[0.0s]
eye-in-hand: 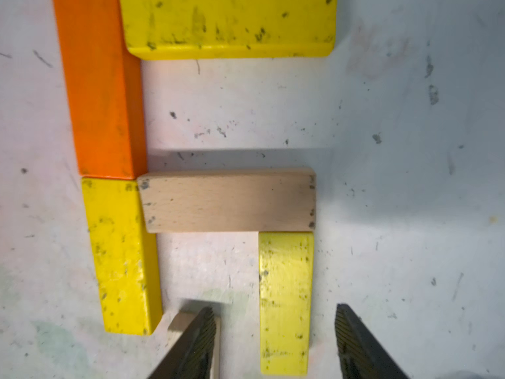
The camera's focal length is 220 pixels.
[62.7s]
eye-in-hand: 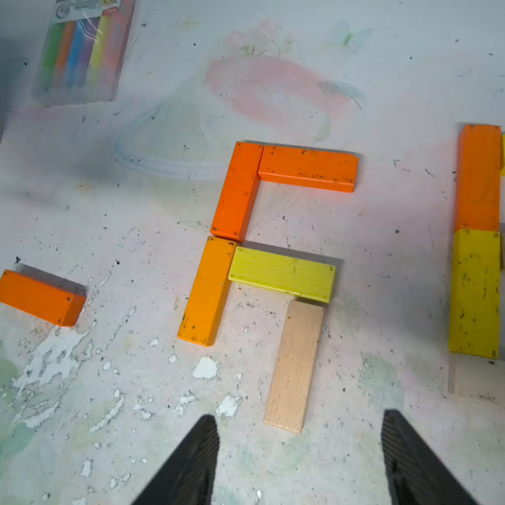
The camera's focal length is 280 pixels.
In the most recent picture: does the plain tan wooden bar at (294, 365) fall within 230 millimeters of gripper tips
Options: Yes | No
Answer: Yes
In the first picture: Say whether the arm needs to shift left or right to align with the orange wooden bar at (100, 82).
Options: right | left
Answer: left
